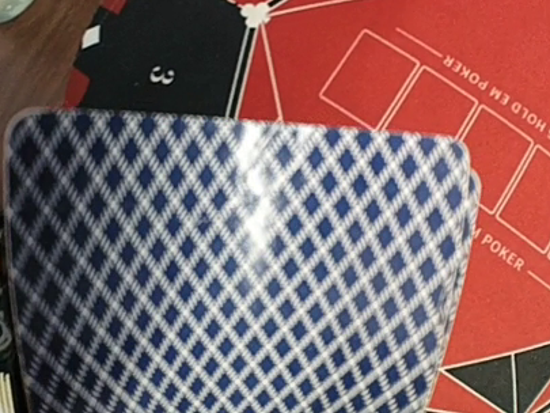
Input: Which of the two, the surface at (x=471, y=324) or the surface at (x=124, y=325), is further from the camera?
A) the surface at (x=124, y=325) B) the surface at (x=471, y=324)
Output: B
Input: Depth estimate for the surface at (x=527, y=95), please.
A) 10.0 cm B) 21.6 cm
Output: B
Input: what depth is the surface at (x=262, y=112) at
A) 23.6 cm B) 6.1 cm C) 9.6 cm D) 15.0 cm
Output: A
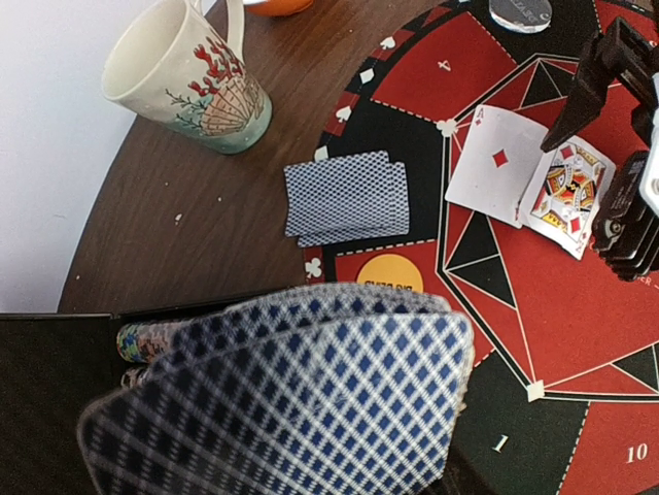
Input: Which of the two, the surface at (x=519, y=40) or the surface at (x=312, y=316), is further from the camera?
A) the surface at (x=519, y=40) B) the surface at (x=312, y=316)
Output: A
Input: Depth estimate for the surface at (x=607, y=173), please.
A) 19.8 cm B) 38.9 cm C) 14.1 cm D) 27.7 cm
Output: A
Input: what depth is the surface at (x=285, y=89) at
A) 47.5 cm B) 30.4 cm
Output: B
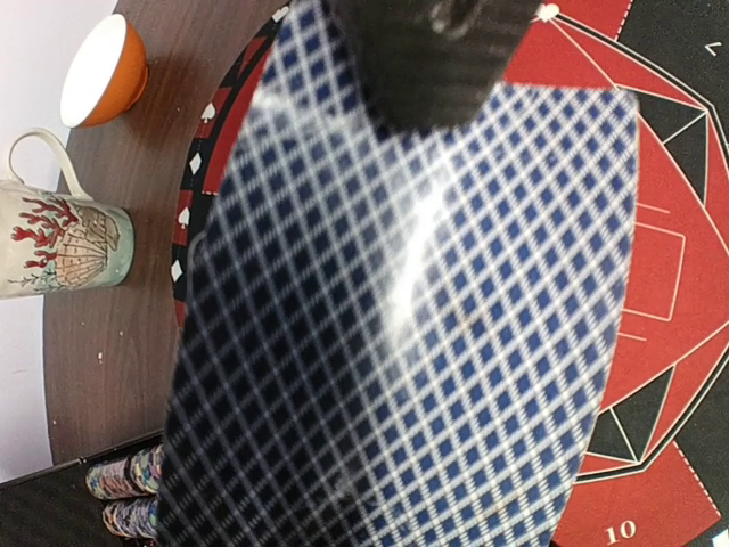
Input: Which of the two, the surface at (x=485, y=23) or the surface at (x=144, y=34), is further from the camera?
A) the surface at (x=485, y=23) B) the surface at (x=144, y=34)
Output: B
Input: Depth estimate for the surface at (x=600, y=67), please.
A) 24.6 cm B) 16.6 cm C) 11.2 cm
Output: B
Input: what depth is the surface at (x=56, y=272) at
A) 22.2 cm B) 11.6 cm C) 6.1 cm
Output: A
